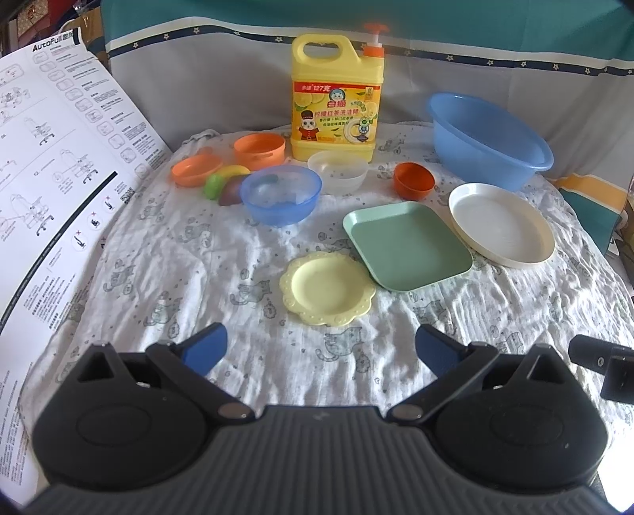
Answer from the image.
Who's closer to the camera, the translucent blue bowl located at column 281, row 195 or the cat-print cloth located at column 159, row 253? It's the cat-print cloth.
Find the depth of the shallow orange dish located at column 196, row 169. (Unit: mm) Its depth is about 483 millimeters.
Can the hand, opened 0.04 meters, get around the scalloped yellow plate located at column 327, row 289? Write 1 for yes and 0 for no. 0
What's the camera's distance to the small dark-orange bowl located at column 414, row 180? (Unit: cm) Depth: 44.7 centimeters.
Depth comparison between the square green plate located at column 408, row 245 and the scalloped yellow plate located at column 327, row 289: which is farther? The farther one is the square green plate.
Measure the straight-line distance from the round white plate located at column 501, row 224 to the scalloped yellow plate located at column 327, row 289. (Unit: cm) Estimated: 31.1 centimeters.
